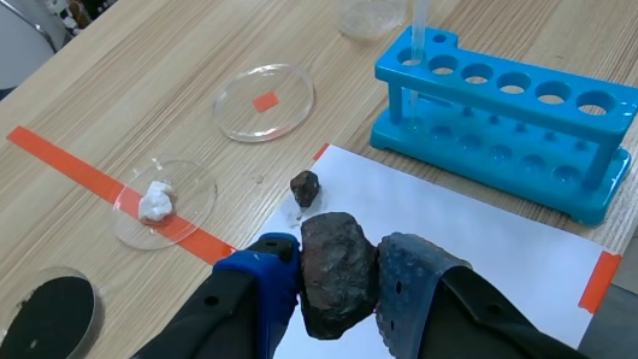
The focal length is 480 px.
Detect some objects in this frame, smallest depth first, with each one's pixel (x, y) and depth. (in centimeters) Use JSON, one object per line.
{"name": "white rock", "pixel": [155, 206], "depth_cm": 37.4}
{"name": "clear petri dish", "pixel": [194, 196], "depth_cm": 38.6}
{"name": "clear petri dish", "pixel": [264, 103], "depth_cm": 42.5}

